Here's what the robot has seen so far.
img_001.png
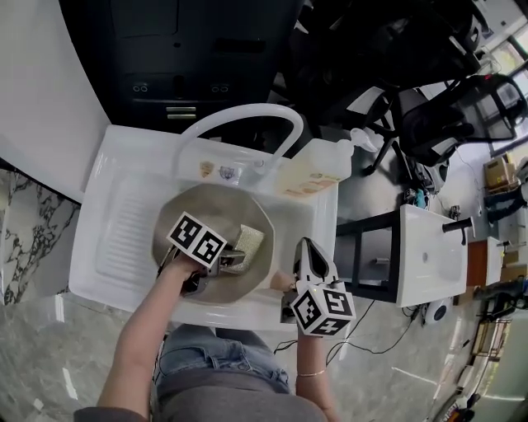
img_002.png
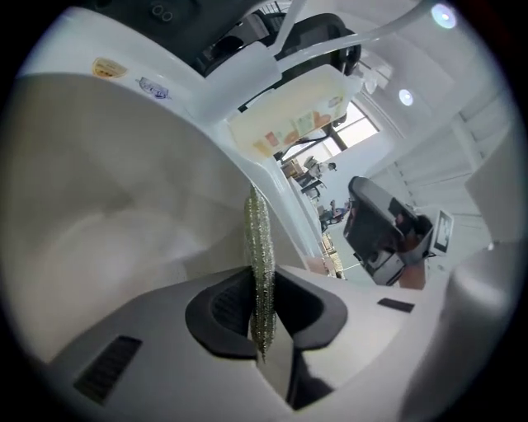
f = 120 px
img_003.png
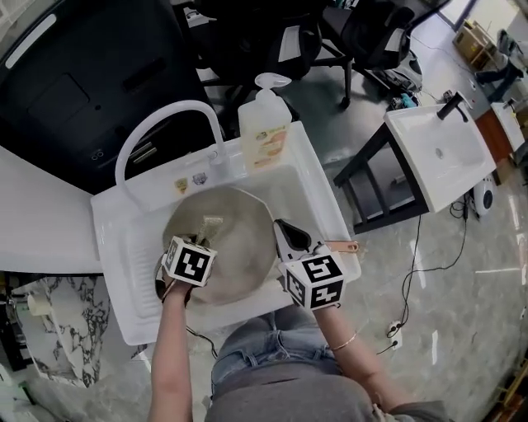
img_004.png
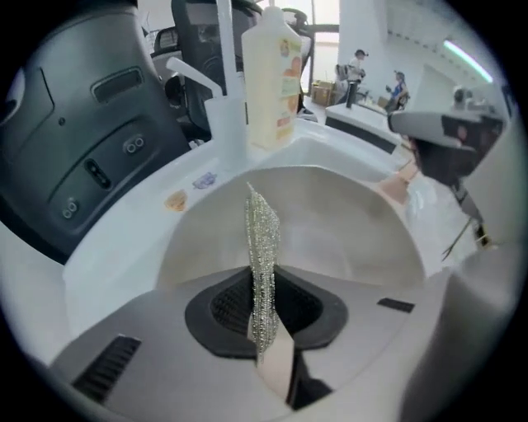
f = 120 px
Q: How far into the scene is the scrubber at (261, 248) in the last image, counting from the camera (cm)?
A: approximately 9.3 cm
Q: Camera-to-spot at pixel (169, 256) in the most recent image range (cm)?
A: approximately 11.9 cm
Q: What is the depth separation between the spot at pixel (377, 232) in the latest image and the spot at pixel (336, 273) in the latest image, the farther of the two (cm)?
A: approximately 2.4 cm
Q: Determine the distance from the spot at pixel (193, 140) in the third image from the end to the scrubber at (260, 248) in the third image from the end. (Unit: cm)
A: approximately 12.9 cm
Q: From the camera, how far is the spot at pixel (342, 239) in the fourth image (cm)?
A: approximately 19.9 cm
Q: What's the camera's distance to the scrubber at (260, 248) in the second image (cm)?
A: approximately 9.2 cm
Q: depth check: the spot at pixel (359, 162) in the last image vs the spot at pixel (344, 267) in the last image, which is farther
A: the spot at pixel (359, 162) in the last image
